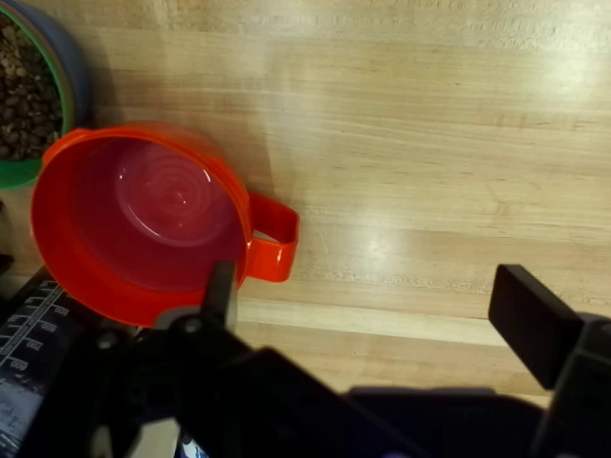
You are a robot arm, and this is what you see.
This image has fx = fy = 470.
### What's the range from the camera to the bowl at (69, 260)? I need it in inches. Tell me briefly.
The bowl at (69, 260) is at a depth of 12 in.

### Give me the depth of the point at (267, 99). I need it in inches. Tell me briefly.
From the viewpoint of this photo, the point at (267, 99) is 12 in away.

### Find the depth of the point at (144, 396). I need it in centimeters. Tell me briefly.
Measured from the camera, the point at (144, 396) is 11 cm away.

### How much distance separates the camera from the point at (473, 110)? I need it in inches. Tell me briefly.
The camera is separated from the point at (473, 110) by 12 in.

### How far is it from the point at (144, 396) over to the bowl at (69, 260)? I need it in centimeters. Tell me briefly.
A string stretched from the point at (144, 396) to the bowl at (69, 260) would measure 23 cm.

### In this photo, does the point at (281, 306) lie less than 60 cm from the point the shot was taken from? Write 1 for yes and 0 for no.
1

